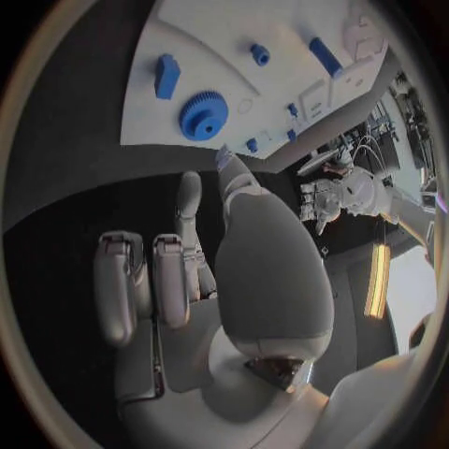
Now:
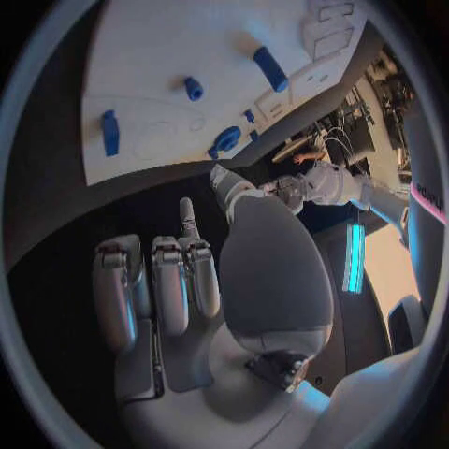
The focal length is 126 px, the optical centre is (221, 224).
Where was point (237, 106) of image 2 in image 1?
[285, 93]
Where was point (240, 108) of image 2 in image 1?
[287, 99]
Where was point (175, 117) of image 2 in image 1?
[228, 89]
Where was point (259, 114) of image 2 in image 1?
[300, 110]
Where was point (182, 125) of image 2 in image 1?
[232, 102]
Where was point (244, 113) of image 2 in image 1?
[288, 106]
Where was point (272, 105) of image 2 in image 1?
[313, 102]
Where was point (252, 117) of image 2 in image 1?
[295, 111]
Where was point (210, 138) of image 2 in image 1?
[253, 127]
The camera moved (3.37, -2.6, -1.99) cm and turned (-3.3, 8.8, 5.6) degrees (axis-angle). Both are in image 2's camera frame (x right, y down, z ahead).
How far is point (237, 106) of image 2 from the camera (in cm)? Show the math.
In image 1: (285, 93)
Lens distortion: too large to triangulate
Depth ~ 16.2 cm
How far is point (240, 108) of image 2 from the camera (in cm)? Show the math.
In image 1: (287, 99)
Lens distortion: too large to triangulate
Depth ~ 17.3 cm
